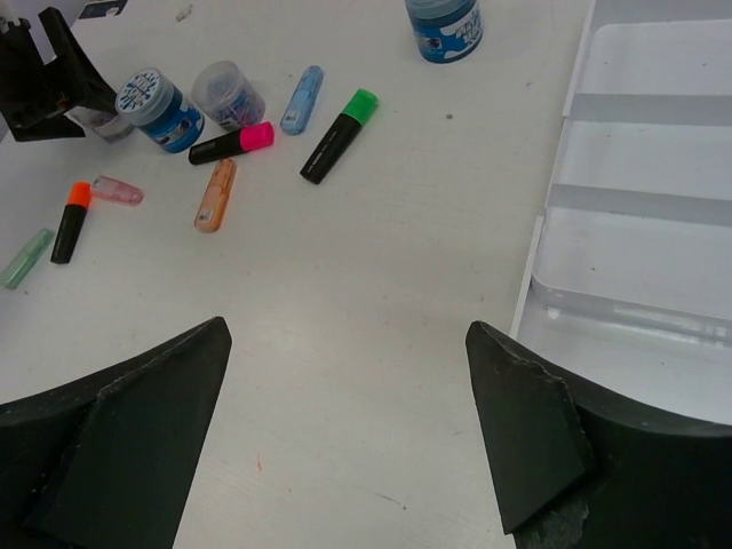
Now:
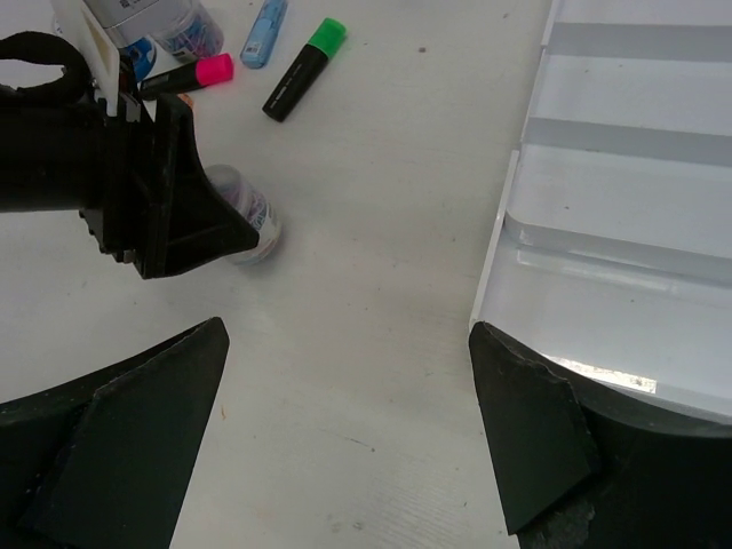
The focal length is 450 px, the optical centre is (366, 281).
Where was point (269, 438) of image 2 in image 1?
[302, 492]
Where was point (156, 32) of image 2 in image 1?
[206, 106]
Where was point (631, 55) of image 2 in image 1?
[652, 122]
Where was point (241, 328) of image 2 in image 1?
[276, 382]
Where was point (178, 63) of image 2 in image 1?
[224, 131]
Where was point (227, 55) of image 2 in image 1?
[268, 123]
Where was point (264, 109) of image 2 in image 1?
[302, 173]
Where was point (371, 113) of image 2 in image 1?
[401, 177]
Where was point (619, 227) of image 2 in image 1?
[646, 288]
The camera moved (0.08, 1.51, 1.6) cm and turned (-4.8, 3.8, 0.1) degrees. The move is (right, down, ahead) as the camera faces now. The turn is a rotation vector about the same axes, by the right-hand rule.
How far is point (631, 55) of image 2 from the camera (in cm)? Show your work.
Same point in image 1: (652, 122)
Lens distortion: small
With the camera's turn undone = (652, 122) rotated by (4.8, -3.8, -0.1) degrees = (620, 85)
Disparity in y = 85 - 55 = 30 px
Pixels from centre = 85 - 281 = -196 px
Depth = (focal length * move down - pixels from centre * move ahead) / disparity = (450 * 1.51 - (-196) * 1.6) / 30 = (679.5 - (-313.6)) / 30 = 993.1 / 30 = 33.1 cm
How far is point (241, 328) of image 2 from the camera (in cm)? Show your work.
Same point in image 1: (276, 382)
Lens distortion: small
With the camera's turn undone = (276, 382) rotated by (4.8, -3.8, -0.1) degrees = (246, 344)
Disparity in y = 344 - 328 = 16 px
Pixels from centre = 344 - 281 = 63 px
Depth = (focal length * move down - pixels from centre * move ahead) / disparity = (450 * 1.51 - 63 * 1.6) / 16 = (679.5 - 100.8) / 16 = 578.7 / 16 = 36.2 cm
